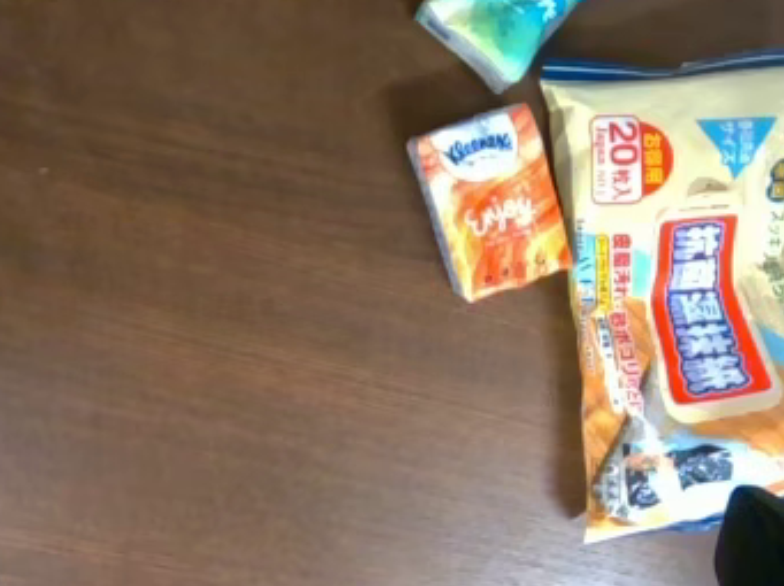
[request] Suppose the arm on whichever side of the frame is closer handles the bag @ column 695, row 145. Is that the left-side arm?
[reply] no
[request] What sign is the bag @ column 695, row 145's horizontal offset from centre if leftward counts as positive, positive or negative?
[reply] negative
